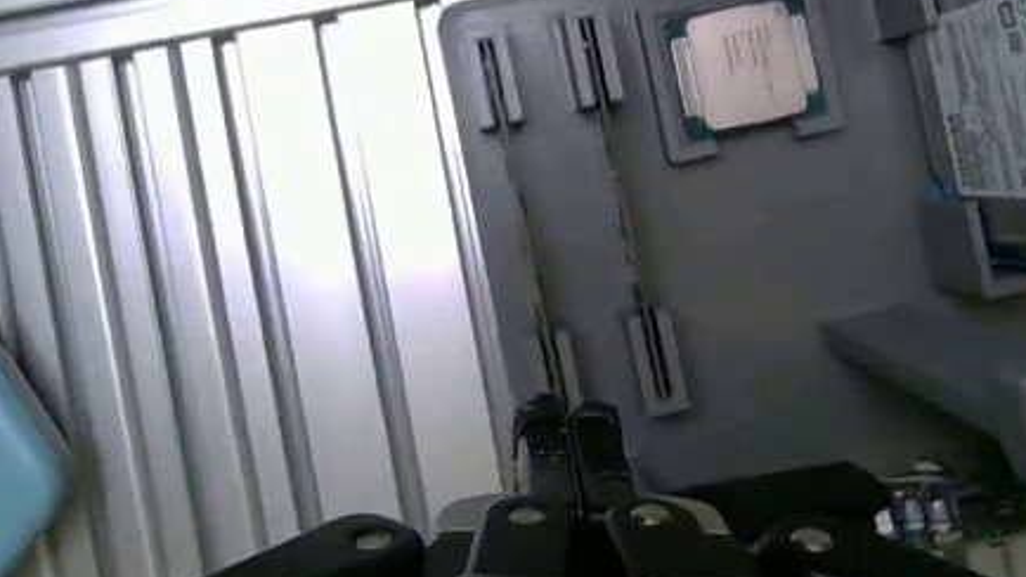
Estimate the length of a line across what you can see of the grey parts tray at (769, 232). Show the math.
Real size ≈ 16.6 cm
Edges: (487, 272), (929, 183)
Apparent size = √((929 - 487)² + (272 - 183)²) = 451 px
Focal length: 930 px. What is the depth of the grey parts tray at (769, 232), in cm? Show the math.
Distance = focal length · real size / apparent size = 930 · 16.6 / 451 = 34.2 cm
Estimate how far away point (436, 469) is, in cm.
35.1
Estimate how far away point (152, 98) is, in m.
0.353
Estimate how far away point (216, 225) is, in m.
0.353
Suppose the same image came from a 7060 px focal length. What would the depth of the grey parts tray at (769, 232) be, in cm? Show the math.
Distance = focal length · real size / apparent size = 7060 · 16.6 / 451 = 259.9 cm
